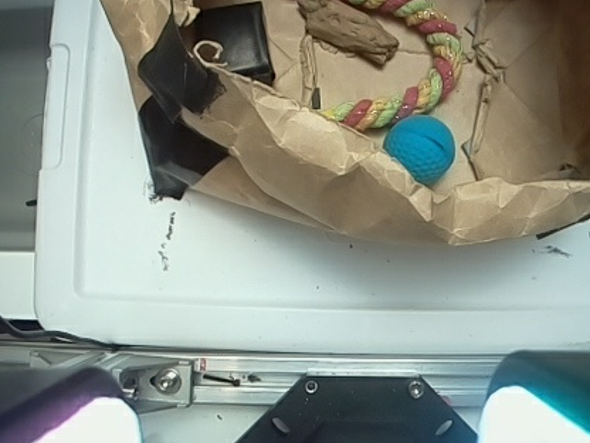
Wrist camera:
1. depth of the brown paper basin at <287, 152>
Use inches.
6.9 inches
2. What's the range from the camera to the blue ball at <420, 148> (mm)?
261 millimeters
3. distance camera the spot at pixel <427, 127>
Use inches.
10.4 inches
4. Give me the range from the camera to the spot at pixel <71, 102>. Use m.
0.295 meters
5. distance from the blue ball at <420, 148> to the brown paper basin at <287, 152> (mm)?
114 millimeters
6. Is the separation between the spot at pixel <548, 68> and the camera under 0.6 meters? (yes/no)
Yes
